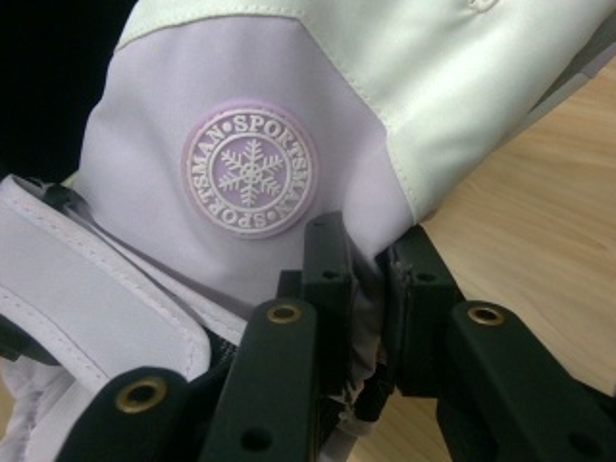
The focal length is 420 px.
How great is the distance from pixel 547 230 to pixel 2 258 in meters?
0.30

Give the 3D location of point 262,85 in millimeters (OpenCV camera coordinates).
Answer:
(-9, -29, 83)

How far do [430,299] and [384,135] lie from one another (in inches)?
1.36

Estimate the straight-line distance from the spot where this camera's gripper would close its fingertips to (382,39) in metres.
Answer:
0.05

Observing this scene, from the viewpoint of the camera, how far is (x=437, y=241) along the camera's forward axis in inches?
12.02

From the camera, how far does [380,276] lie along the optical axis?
9.5 cm

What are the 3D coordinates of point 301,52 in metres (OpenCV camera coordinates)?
(-0.001, -0.035, 0.082)

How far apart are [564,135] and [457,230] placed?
0.399ft

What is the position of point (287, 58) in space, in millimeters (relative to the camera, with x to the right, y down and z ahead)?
(-4, -34, 82)

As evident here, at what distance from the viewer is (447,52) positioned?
7.9 centimetres

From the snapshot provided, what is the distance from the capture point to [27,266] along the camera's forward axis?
0.319ft

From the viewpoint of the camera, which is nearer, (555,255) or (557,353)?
(557,353)

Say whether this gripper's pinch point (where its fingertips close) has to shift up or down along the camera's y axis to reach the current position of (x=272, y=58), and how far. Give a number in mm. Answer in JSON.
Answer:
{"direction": "up", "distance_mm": 40}

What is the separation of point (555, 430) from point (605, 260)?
271 millimetres

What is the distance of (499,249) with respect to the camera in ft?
0.94

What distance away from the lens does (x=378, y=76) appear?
0.274ft

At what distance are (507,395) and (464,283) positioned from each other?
0.24 metres

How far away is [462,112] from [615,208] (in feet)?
0.89

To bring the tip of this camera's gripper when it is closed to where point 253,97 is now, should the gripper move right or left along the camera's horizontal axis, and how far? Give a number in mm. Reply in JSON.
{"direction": "left", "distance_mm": 23}

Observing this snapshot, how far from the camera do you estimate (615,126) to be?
31.6 cm

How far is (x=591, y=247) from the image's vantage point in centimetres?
26.9

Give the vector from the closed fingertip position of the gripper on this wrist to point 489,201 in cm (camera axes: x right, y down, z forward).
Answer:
(12.6, -2.9, 20.0)

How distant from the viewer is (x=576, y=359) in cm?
23.6

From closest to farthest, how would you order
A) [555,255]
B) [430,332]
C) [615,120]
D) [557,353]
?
[430,332] < [557,353] < [555,255] < [615,120]

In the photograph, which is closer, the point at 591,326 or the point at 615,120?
the point at 591,326

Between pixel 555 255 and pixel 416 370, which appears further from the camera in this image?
pixel 555 255

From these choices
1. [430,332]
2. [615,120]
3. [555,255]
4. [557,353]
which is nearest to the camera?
[430,332]
